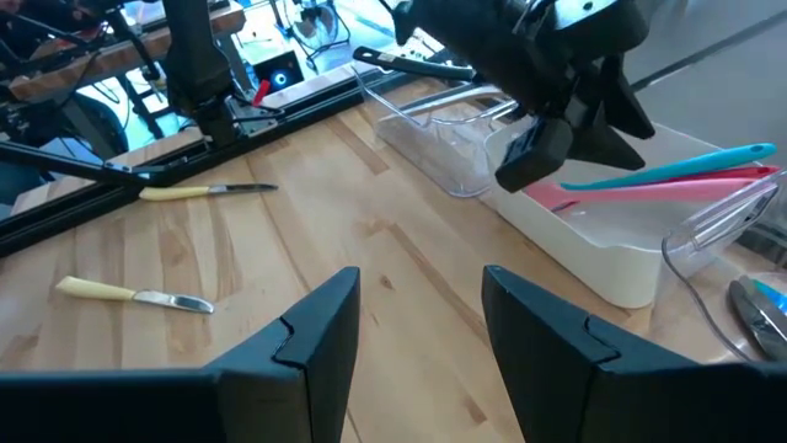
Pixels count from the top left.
How much farther forward along the gripper's pointing direction is the pink utensil @ (708, 190) than the fingertips?
Answer: 191 millimetres
To aim at the metal blade @ (170, 300), where should the TCP go, across and up or down?
Answer: Left: 248 millimetres; down: 177 millimetres
How far must the arm move sideways so the gripper is aligned with the pink utensil @ (708, 190)?
Answer: Right: 227 millimetres
L/R offset to the teal utensil @ (733, 158) from the tips?
Answer: Right: 251 millimetres
find the forward offset of the metal blade @ (170, 300) from the fingertips along the gripper's pointing direction
Answer: 272 millimetres
How far forward is the teal utensil @ (733, 158), measured from the fingertips along where the gripper points?
Answer: 206 millimetres
